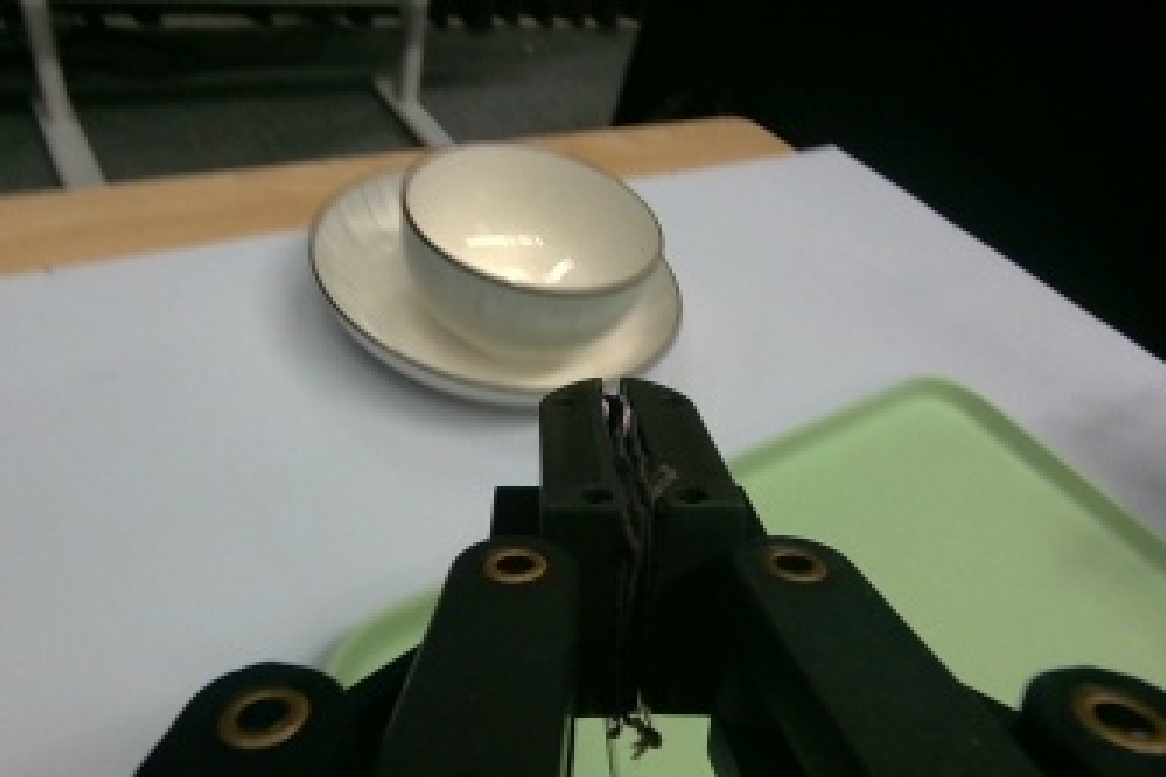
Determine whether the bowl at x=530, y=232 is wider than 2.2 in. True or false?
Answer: True.
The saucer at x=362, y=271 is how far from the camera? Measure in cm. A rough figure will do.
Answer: About 37 cm.
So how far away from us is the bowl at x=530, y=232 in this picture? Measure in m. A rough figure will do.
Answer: About 0.37 m.
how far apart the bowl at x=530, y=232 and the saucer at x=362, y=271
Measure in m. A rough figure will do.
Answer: About 0.08 m.
